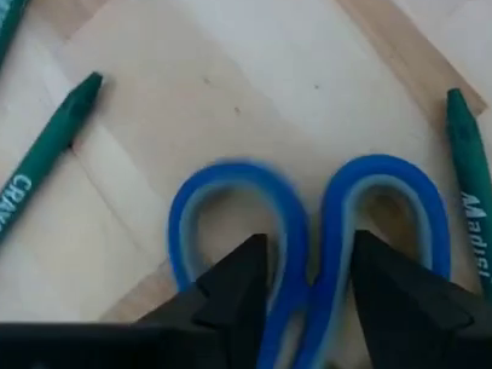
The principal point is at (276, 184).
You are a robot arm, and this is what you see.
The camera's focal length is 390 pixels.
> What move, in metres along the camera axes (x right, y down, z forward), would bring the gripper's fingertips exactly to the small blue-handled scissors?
(0.014, -0.022, -0.018)
